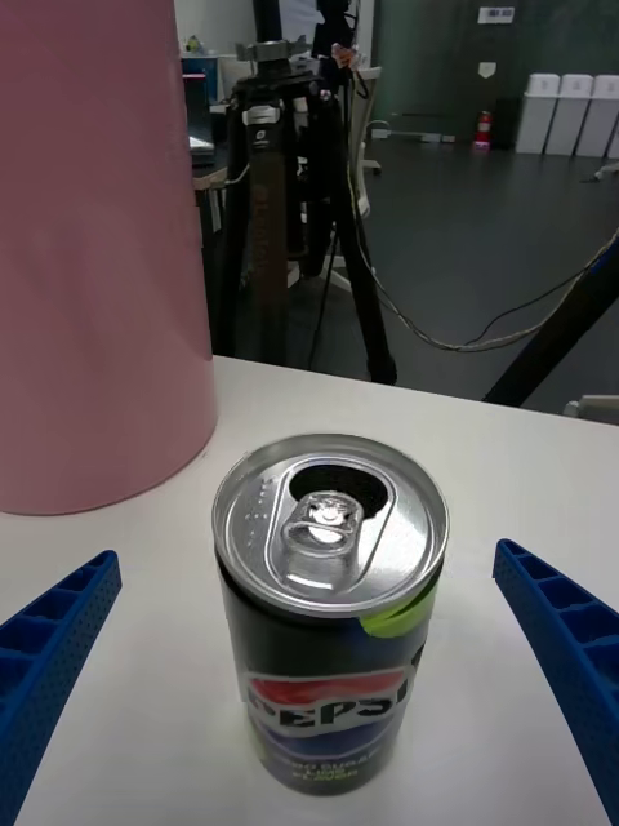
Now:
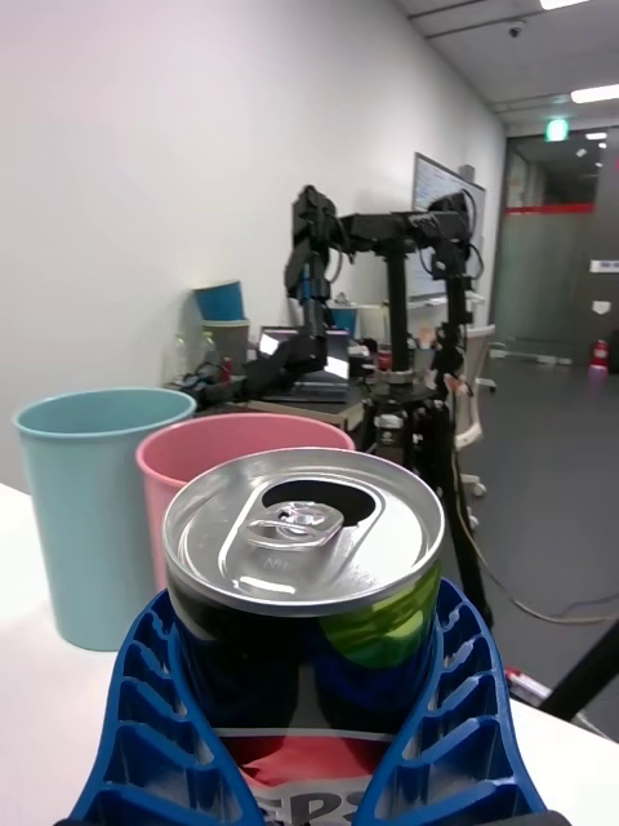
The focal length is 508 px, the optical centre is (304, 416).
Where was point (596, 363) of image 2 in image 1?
[479, 138]
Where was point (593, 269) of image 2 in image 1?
[481, 19]
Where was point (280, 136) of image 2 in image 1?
out of view
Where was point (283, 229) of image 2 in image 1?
out of view
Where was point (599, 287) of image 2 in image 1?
[484, 45]
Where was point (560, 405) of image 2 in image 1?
[444, 184]
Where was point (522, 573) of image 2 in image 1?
[415, 347]
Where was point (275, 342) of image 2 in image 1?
hidden
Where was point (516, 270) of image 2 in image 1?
[398, 24]
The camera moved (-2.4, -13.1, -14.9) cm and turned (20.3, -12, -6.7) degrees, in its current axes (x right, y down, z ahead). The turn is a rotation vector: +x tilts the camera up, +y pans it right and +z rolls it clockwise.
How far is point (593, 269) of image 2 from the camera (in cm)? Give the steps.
In image 1: (481, 19)
Lens distortion: too large to triangulate
Depth ≈ 599.7 cm
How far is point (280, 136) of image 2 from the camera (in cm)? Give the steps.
In image 1: out of view, so can't triangulate
Depth ≈ 240.6 cm
